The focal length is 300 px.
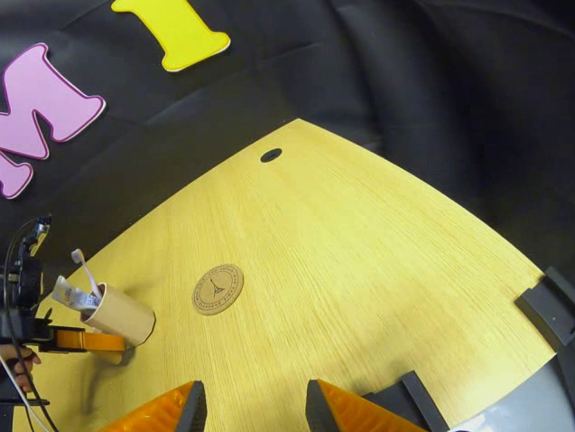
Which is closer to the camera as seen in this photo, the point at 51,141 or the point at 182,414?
the point at 182,414

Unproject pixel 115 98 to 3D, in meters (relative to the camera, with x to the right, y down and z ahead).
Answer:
(-0.365, -0.319, 0.521)

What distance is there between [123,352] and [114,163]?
50.2 centimetres

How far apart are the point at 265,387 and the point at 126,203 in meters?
0.66

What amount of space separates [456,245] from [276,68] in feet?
2.00

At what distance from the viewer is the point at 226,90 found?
62.9 cm

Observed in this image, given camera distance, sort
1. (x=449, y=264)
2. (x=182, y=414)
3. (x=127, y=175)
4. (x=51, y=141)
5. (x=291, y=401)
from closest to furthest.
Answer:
(x=182, y=414)
(x=291, y=401)
(x=449, y=264)
(x=51, y=141)
(x=127, y=175)

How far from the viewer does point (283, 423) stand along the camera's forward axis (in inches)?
7.48

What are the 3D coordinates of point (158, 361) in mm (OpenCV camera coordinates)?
(-168, 218, 310)

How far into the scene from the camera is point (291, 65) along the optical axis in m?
0.64

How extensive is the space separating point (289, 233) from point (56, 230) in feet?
2.21

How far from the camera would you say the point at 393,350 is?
0.689ft

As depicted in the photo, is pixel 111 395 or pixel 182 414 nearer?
pixel 182 414

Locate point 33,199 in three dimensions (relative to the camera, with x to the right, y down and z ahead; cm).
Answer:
(-63.9, -8.3, 53.4)

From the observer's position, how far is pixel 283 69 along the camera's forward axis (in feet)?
2.11

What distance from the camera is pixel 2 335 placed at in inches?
6.58

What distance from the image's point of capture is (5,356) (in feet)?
0.55

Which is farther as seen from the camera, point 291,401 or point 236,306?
point 236,306

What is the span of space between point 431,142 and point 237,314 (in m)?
0.61

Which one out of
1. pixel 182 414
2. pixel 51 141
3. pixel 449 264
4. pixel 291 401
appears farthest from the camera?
pixel 51 141

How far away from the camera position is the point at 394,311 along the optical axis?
0.24 metres

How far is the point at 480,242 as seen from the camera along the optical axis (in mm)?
246

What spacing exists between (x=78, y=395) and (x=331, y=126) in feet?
2.91
